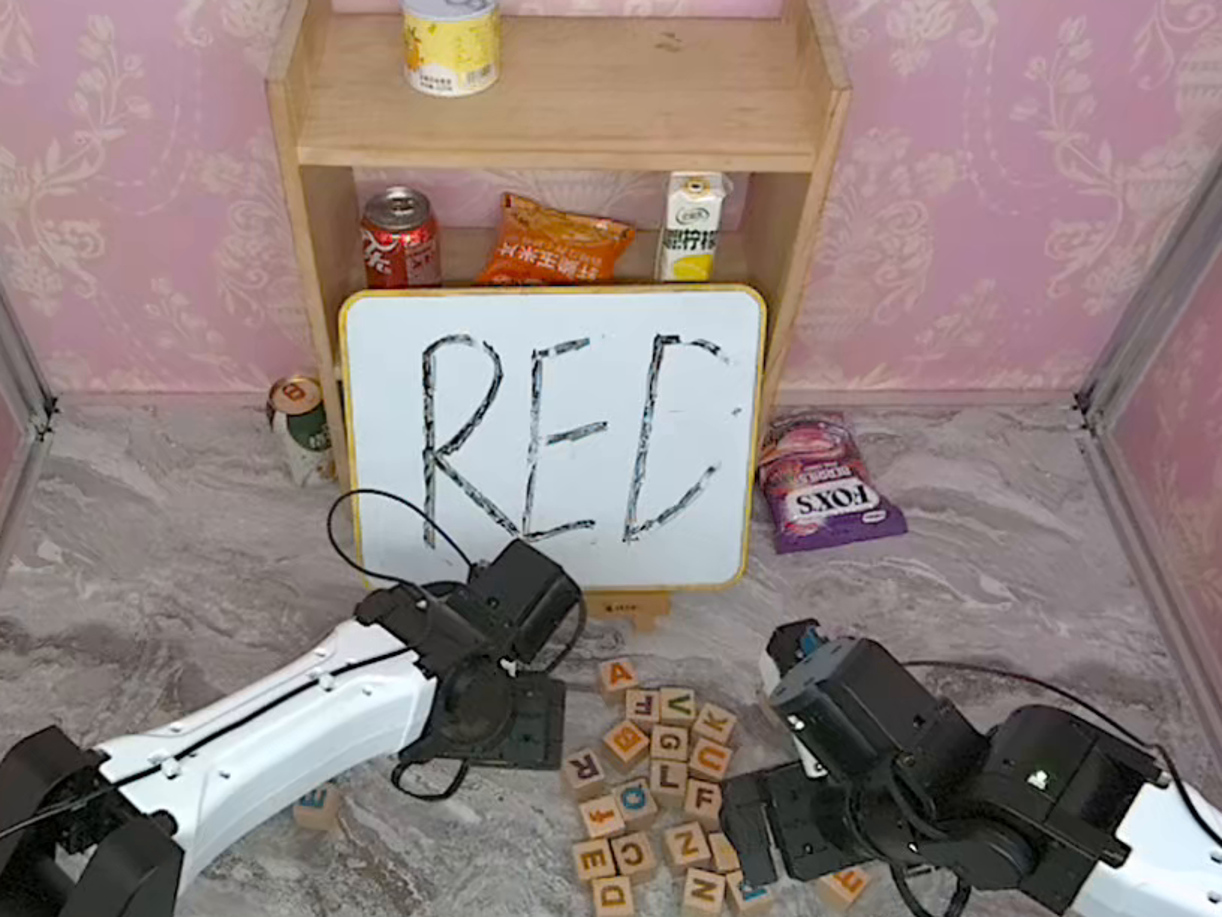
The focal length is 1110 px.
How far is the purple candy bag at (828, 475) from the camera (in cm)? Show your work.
Real span ≈ 15.2 cm
Edges: (813, 406), (843, 544)
Span in the image = √((843 − 813)² + (544 − 406)²) = 141 px
Distance = focal length × real span ÷ span in the image = 1110 × 15.2 ÷ 141 = 119.7 cm
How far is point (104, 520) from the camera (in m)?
1.13
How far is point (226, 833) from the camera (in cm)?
50.9
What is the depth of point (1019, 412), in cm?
122.5
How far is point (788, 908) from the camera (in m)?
0.88
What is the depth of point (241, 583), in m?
1.08
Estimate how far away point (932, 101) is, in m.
0.99
